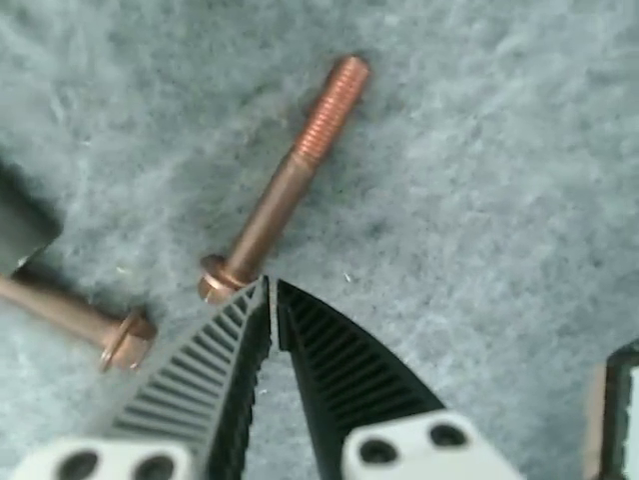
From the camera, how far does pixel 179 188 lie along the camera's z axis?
12.7 centimetres

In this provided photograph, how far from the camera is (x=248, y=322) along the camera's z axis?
107mm

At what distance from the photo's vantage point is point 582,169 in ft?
0.41

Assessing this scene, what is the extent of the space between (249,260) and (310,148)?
0.04m

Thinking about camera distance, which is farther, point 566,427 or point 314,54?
point 566,427

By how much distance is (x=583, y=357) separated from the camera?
15.0 centimetres

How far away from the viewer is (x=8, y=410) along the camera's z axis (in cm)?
15.4

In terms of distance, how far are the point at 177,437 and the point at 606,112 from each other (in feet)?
0.42

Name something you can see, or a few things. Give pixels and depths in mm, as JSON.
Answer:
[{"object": "bolt", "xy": [285, 184], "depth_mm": 123}]

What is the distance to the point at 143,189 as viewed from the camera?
0.13 m

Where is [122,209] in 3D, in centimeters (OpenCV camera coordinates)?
(-5.7, -1.0, 13.1)

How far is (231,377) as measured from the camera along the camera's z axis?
9.1cm

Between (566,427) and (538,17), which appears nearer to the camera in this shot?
(538,17)

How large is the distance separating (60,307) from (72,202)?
3.3 centimetres

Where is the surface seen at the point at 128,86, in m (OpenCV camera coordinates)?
(-0.050, -0.041, 0.119)

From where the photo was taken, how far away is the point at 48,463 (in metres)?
0.07
